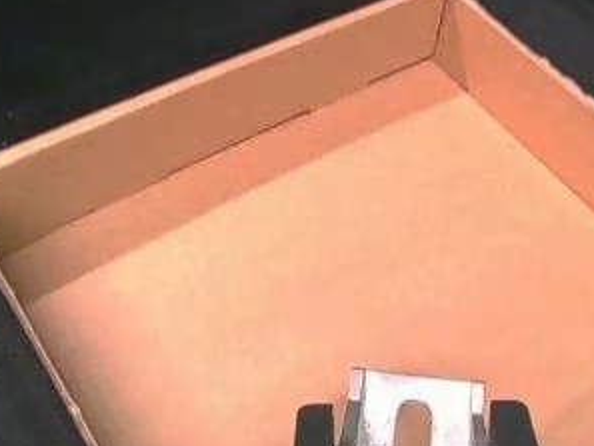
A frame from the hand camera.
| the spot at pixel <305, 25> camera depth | 35.2 cm |
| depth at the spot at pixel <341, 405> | 24.6 cm |
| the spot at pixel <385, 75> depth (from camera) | 33.0 cm |
